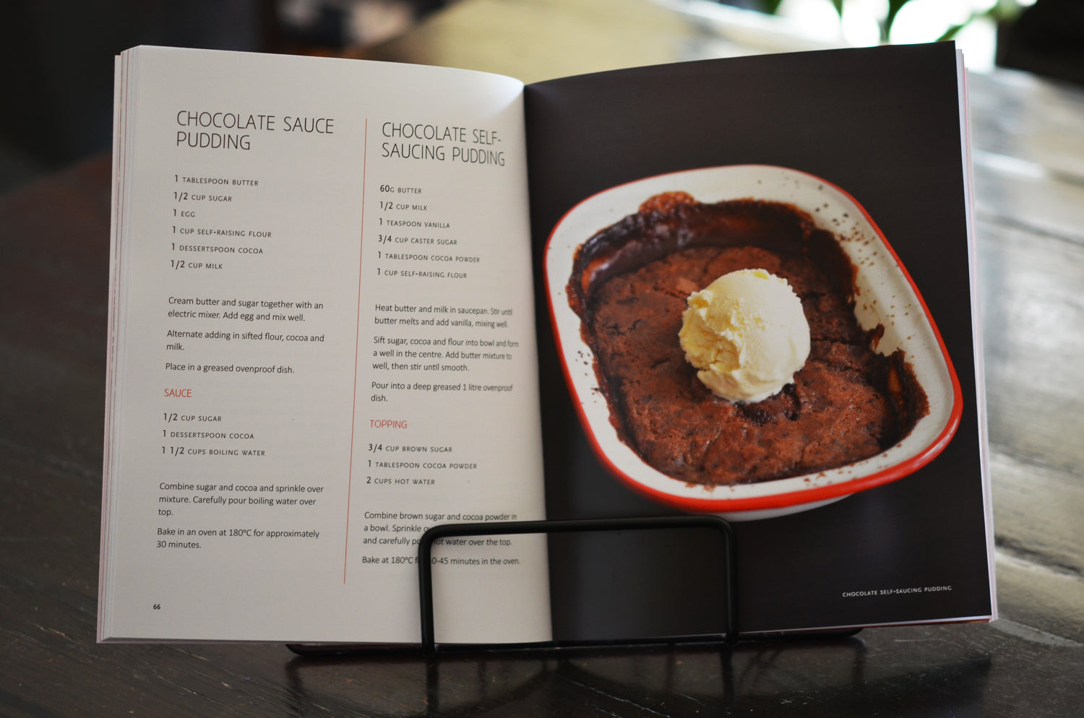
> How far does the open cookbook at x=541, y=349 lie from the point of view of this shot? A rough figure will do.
0.38 m.
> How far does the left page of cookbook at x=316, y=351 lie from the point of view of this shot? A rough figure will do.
0.37 m.
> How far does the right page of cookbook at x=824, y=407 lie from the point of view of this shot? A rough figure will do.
0.39 m.
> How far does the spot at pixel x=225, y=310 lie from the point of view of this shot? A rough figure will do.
0.37 m.
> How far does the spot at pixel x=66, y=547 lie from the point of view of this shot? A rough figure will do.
0.42 m.
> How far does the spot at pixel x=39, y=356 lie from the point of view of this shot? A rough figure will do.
0.52 m.
